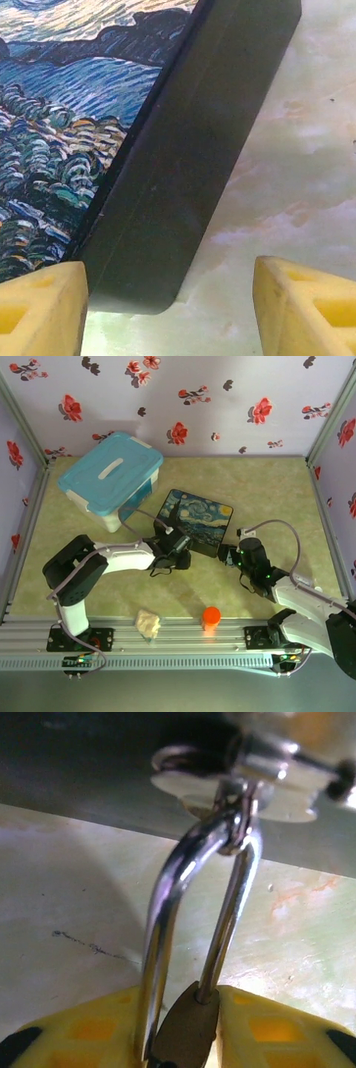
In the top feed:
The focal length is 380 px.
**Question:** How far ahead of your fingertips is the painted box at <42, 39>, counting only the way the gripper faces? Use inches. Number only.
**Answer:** 2.5

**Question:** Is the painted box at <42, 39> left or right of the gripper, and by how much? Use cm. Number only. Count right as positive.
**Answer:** -4.3

